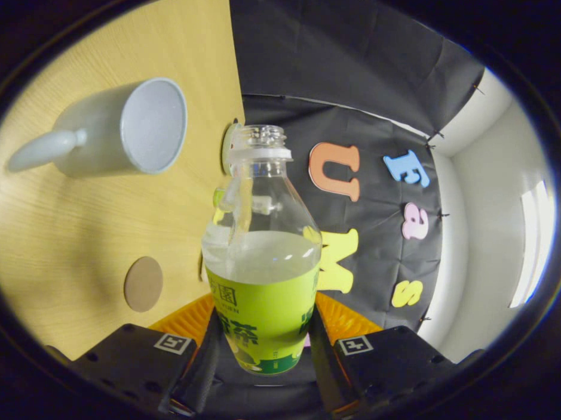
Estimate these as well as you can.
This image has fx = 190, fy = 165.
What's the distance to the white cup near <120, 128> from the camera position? 7.4 centimeters
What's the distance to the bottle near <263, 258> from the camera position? 8.2 centimeters
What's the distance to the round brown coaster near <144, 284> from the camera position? 25.6 centimeters
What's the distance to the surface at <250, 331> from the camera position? 8.6 centimeters
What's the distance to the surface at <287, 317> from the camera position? 8.6 centimeters
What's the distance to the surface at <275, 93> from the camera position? 86.9 centimeters
